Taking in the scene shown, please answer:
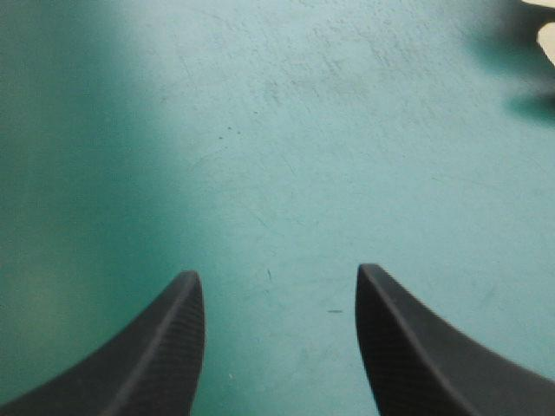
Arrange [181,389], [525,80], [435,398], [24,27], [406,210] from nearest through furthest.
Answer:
[435,398] < [181,389] < [406,210] < [525,80] < [24,27]

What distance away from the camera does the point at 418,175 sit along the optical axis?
1.120ft

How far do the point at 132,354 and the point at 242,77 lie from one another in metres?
0.376

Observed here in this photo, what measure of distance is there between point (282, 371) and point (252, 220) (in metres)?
0.110

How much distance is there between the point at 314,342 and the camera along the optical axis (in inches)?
10.56

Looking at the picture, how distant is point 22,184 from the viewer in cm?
36.0

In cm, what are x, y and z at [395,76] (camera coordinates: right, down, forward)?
(11.7, -10.6, 41.4)

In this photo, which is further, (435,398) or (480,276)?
(480,276)

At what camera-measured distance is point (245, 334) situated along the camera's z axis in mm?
274

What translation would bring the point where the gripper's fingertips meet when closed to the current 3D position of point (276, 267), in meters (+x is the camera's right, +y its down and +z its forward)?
(0.000, 0.025, 0.180)

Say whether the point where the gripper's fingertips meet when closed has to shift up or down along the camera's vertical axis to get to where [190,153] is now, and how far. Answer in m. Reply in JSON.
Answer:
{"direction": "up", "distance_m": 0.060}

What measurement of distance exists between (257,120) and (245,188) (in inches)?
3.06

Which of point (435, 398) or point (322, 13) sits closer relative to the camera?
point (435, 398)

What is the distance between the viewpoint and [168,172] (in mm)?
358

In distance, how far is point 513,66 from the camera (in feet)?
1.353

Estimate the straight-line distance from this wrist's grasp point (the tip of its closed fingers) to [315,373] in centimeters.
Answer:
16.1

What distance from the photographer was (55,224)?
1.094 feet

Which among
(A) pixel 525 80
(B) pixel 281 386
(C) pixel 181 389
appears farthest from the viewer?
(A) pixel 525 80

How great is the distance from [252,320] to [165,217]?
0.107 m

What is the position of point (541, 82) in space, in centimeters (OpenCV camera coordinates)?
(24.5, -9.6, 39.7)

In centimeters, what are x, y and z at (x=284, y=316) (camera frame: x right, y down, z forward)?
(0.6, 8.5, 27.9)

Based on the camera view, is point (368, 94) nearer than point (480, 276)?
No

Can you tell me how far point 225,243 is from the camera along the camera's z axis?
314 millimetres

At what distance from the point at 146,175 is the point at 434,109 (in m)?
0.257

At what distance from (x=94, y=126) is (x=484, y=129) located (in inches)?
13.56

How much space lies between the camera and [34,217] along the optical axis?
0.338 m

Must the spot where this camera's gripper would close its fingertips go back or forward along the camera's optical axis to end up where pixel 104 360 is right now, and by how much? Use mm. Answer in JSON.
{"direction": "back", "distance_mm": 44}
